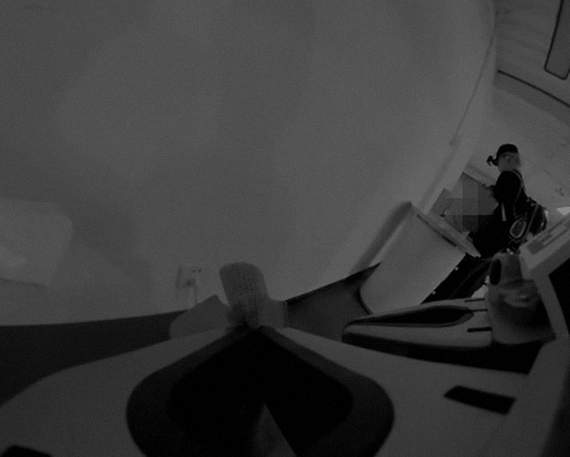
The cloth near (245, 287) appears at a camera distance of 12.0 cm.
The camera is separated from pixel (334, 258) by 108.1 cm.
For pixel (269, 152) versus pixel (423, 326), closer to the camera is pixel (423, 326).
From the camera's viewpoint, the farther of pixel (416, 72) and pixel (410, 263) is pixel (410, 263).
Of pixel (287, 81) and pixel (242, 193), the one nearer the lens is pixel (287, 81).
